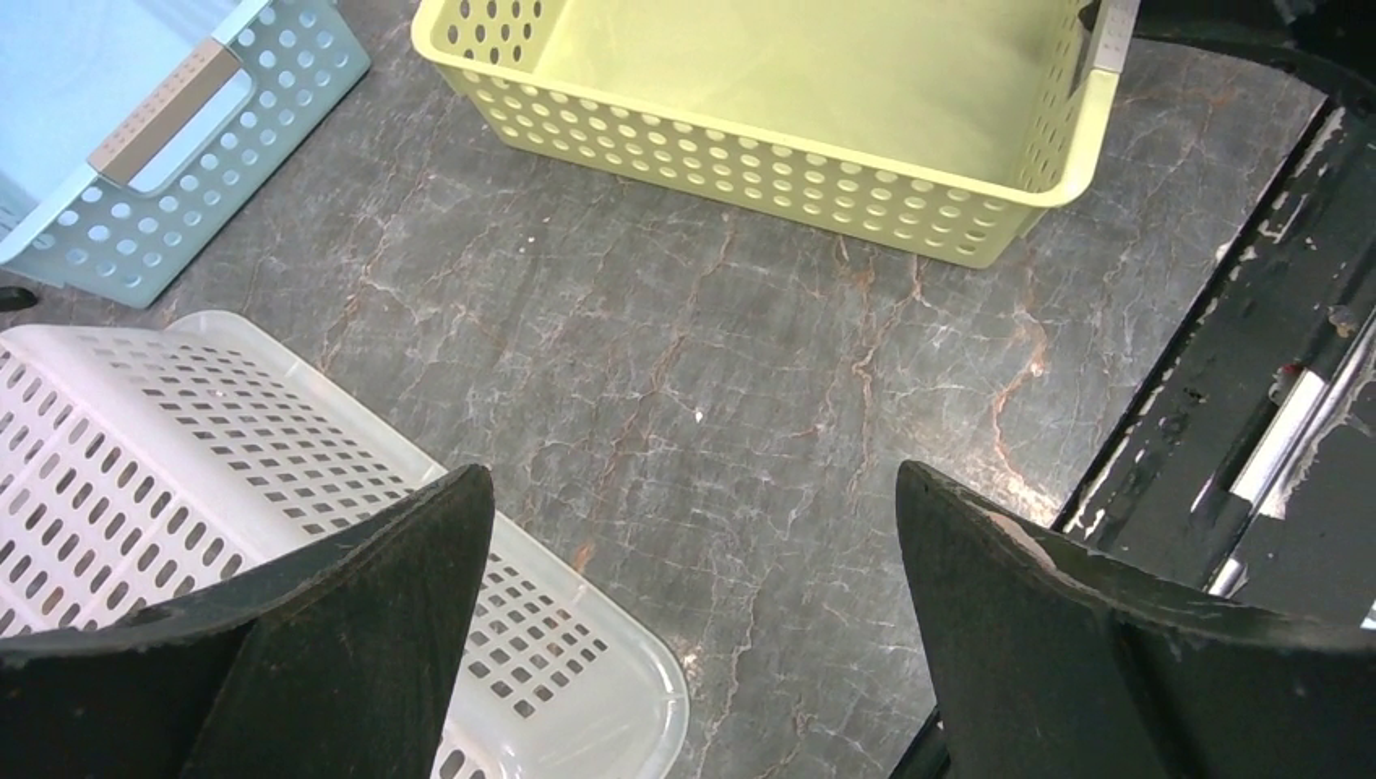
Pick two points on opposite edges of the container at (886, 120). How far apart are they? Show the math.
Real size: about 27.8 cm
Edges: (498, 133), (1102, 133)
Size in pixels = 1102 - 498 = 604 px
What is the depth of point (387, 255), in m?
0.379
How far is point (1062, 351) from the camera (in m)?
0.332
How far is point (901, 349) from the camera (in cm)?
33.9
